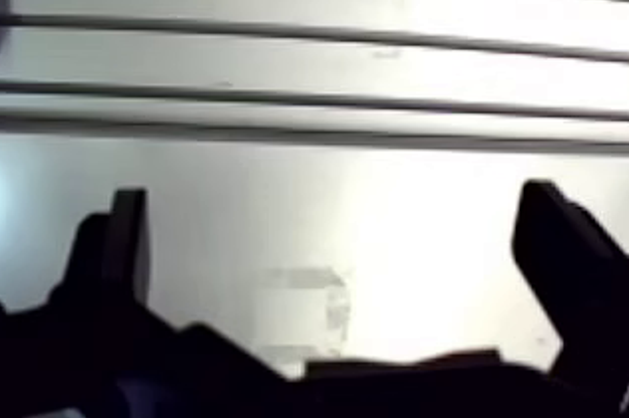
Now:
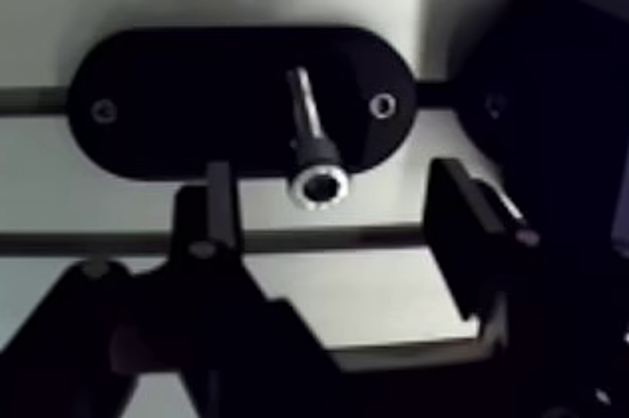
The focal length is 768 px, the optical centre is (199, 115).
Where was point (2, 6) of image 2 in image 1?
out of view
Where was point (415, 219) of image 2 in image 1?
out of view
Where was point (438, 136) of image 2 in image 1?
out of view
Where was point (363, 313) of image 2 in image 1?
[262, 4]
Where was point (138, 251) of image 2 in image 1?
out of view
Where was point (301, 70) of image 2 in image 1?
out of view
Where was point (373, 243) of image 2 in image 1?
out of view
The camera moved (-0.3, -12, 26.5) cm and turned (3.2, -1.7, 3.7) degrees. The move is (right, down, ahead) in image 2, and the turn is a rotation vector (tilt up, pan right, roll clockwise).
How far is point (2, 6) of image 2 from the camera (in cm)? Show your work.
In image 1: out of view, so can't triangulate
Estimated depth ≈ 22.2 cm
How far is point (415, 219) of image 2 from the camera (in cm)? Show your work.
In image 1: out of view, so can't triangulate
Estimated depth ≈ 24.8 cm
